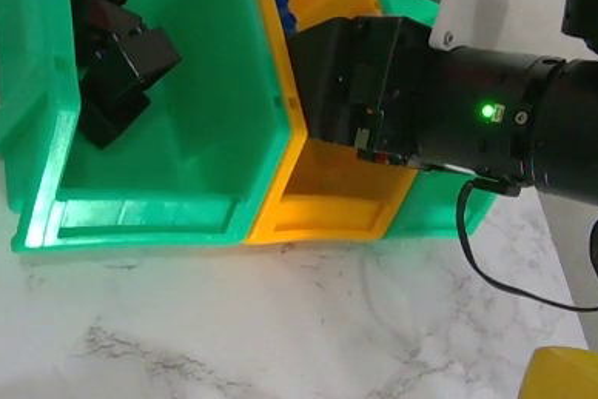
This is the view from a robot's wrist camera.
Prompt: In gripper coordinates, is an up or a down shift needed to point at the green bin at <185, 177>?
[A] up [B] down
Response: [B]

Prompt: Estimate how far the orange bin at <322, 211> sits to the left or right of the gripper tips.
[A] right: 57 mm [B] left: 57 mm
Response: [A]

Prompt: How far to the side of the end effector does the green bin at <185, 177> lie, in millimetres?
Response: left: 20 mm

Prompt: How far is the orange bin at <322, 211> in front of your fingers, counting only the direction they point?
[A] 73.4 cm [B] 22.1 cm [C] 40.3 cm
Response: [B]

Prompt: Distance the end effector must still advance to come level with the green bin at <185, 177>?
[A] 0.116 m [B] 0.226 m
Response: [B]

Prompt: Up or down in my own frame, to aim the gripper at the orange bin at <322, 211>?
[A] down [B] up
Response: [A]

